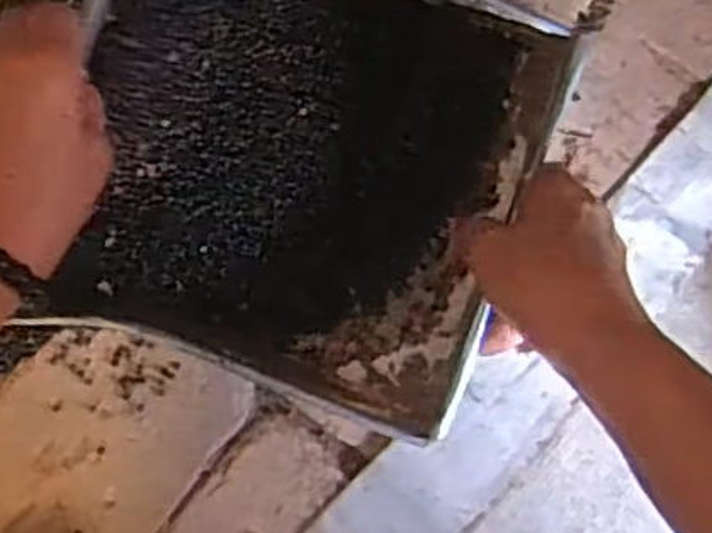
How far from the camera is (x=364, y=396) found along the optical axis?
0.512m

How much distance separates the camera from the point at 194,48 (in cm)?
48.4

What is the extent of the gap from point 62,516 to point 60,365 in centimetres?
8.0

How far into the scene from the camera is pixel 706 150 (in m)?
0.518

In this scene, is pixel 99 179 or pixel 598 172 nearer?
pixel 99 179

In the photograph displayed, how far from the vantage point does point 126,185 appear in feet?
1.606

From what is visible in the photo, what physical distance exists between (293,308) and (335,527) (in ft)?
0.382

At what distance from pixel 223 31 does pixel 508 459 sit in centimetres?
26.8

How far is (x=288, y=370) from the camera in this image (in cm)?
51.0

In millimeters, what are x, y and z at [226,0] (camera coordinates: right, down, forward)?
(-66, -136, 484)

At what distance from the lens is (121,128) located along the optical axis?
484mm

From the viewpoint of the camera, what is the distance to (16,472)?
0.523m

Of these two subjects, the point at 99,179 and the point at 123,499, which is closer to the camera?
the point at 99,179

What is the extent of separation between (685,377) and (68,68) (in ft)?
0.866

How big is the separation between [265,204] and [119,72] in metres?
0.100

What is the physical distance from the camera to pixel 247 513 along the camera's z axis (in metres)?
0.534

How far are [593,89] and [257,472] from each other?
271 millimetres

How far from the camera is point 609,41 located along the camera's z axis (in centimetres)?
51.7

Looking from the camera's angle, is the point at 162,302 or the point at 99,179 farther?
the point at 162,302

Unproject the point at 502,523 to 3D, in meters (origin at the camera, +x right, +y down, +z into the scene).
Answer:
(0.075, 0.132, 0.534)

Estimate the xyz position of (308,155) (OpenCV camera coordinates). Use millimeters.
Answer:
(-25, -58, 501)
